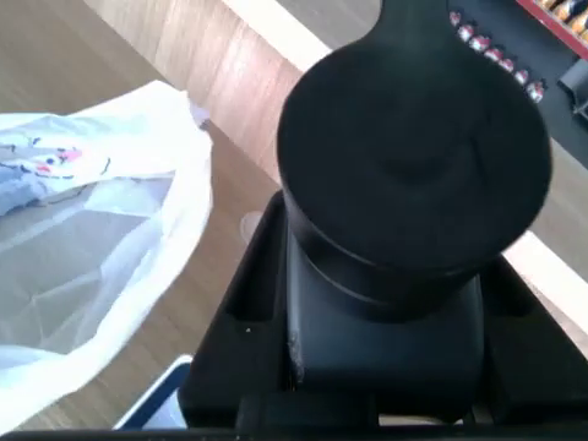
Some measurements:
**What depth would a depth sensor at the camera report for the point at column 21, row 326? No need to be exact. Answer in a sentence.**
From the viewpoint of this photo, the point at column 21, row 326 is 32 cm away.

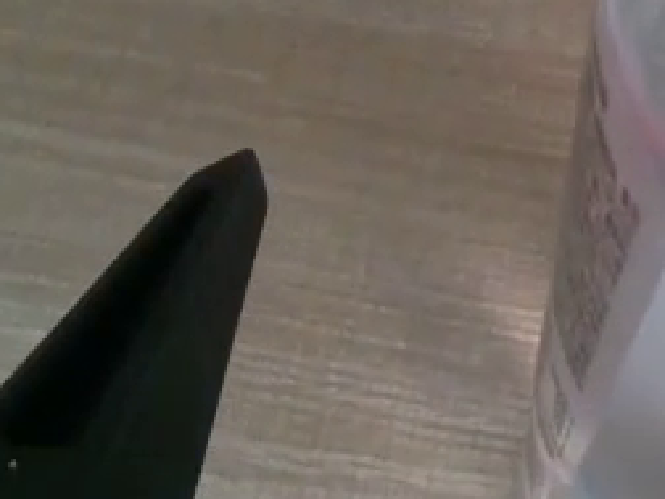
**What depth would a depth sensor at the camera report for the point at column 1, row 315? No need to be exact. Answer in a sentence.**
From the viewpoint of this photo, the point at column 1, row 315 is 22 cm away.

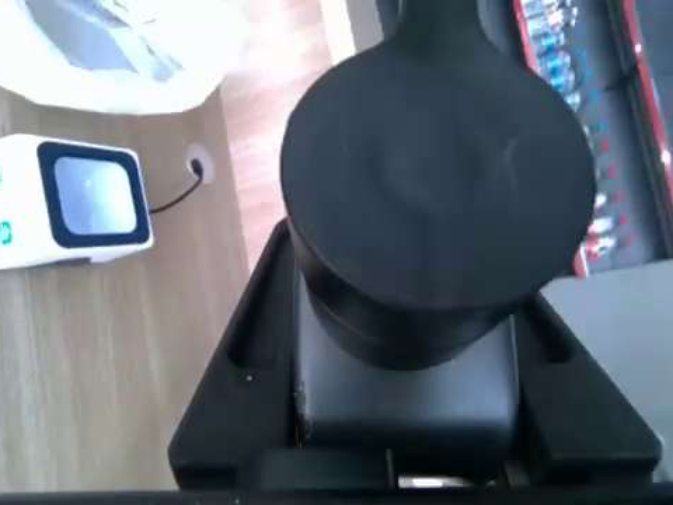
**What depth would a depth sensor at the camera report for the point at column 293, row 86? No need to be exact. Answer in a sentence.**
From the viewpoint of this photo, the point at column 293, row 86 is 62 cm away.

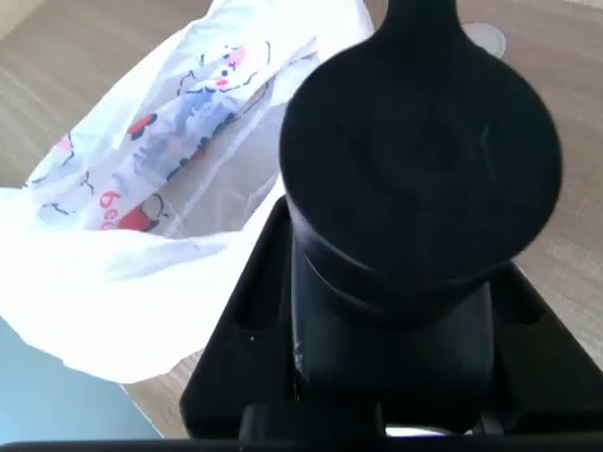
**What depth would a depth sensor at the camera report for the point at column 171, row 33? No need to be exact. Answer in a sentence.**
From the viewpoint of this photo, the point at column 171, row 33 is 43 cm away.

